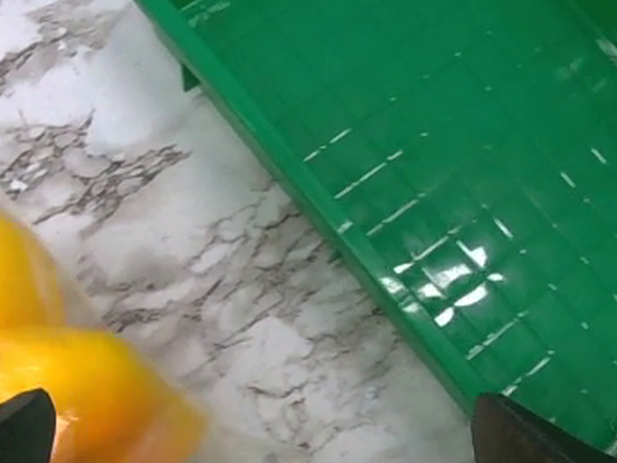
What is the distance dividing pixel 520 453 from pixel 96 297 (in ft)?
0.942

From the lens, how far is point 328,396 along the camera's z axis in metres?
0.360

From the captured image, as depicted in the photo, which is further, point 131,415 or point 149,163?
point 149,163

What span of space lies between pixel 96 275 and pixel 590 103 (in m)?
0.302

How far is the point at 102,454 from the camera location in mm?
245

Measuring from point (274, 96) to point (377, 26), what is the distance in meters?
0.079

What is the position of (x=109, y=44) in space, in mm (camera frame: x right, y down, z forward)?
(-113, -105, 414)

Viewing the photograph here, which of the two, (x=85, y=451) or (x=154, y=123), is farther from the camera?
(x=154, y=123)

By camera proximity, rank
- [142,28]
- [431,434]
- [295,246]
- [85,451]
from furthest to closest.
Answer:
1. [142,28]
2. [295,246]
3. [431,434]
4. [85,451]

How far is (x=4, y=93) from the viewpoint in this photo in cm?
39.7

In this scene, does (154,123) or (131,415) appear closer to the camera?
(131,415)

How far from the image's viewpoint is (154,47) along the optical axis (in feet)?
1.367

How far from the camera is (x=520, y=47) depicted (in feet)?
1.450

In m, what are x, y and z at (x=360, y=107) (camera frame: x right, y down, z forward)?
(0.030, -0.069, 0.416)

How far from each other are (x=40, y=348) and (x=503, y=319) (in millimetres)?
245

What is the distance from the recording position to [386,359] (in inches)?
14.58

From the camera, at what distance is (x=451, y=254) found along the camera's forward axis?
0.392 m

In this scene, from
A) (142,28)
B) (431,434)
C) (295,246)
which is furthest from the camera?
(142,28)

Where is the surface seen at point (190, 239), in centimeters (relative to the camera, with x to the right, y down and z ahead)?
(-6.3, 0.5, 38.1)

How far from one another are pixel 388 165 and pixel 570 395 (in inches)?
6.28

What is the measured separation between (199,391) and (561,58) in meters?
0.291

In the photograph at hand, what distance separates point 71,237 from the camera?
1.225 ft

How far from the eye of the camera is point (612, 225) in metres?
0.409
